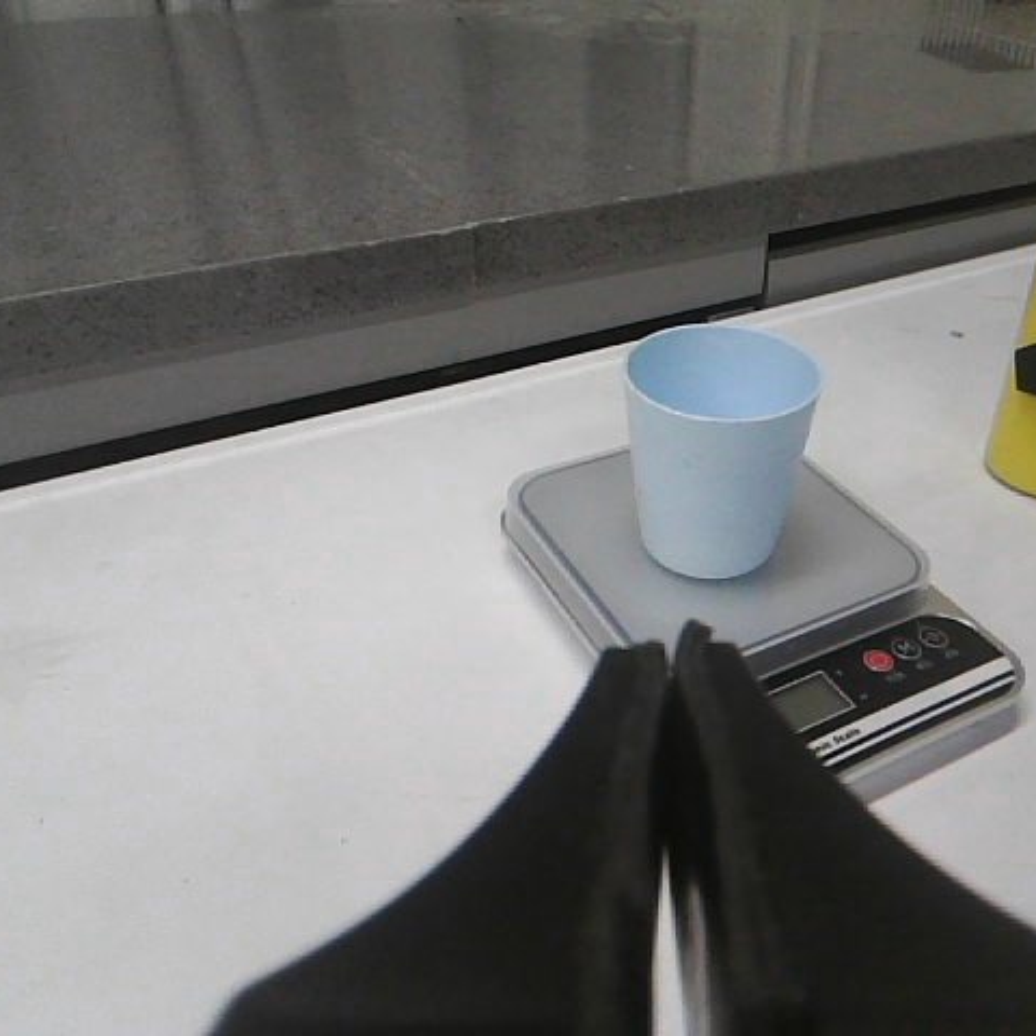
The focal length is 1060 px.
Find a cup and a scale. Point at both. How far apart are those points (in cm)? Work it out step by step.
Cup: pixel (719, 393), depth ≈ 44.4 cm
Scale: pixel (883, 674), depth ≈ 40.9 cm
Offset across the image ≈ 12.7 cm
Depth offset = 44.4 - 40.9 = 3.5 cm
Straight-line distance = sqrt(offset across the image^2 + depth offset^2) = sqrt(12.7^2 + 3.5^2) = 13.2 cm
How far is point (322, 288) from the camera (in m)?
0.553
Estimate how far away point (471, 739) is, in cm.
40.1
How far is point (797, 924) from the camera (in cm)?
6.6
